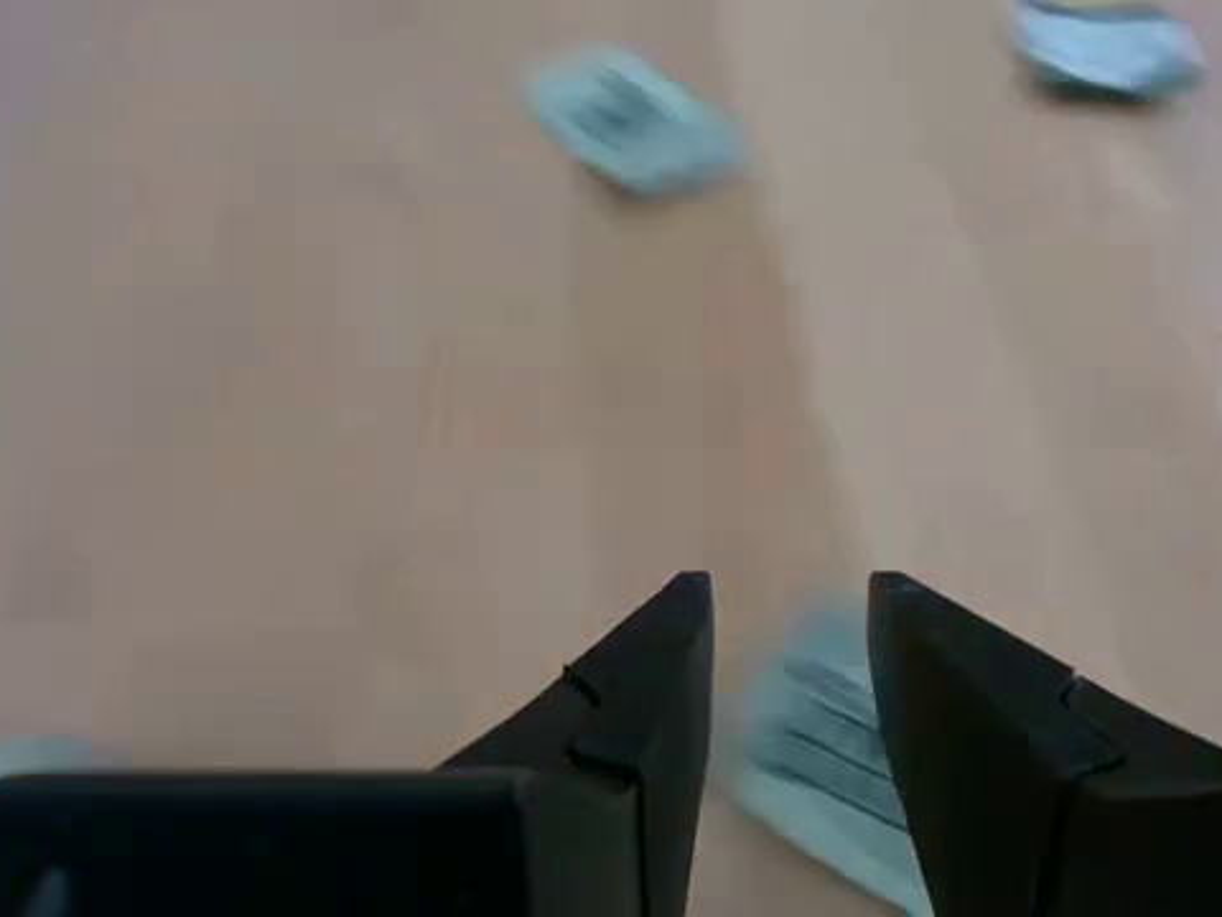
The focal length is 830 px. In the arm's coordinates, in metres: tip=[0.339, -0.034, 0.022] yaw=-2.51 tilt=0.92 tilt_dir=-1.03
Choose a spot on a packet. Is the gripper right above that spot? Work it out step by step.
Packet: at (818, 739)
Going straight down, the gripper lands at: (747, 676)
Gap right in the picture ≈ 0.012 m
Gap up in the picture ≈ -0.010 m
Picture right, in the arm's axes = (cos(yaw), sin(yaw)) = (cos(-2.51), sin(-2.51)) = (-0.807, -0.590)
Picture up, in the arm's axes = (-sin(yaw), cos(yaw)) = (0.590, -0.807)
Move = gap right × picture right + gap up × picture up = 0.012 × (-0.807, -0.590) + (-0.010) × (0.590, -0.807) = (-0.016, 0.001) m
Target = tip + move = (0.339, -0.034) + (-0.016, 0.001) = (0.323, -0.033) m
Length of the move = √((-0.016)² + 0.001²) = 0.016 m
Lined up (within 0.02 m)? 0.016 < 0.02, so yes
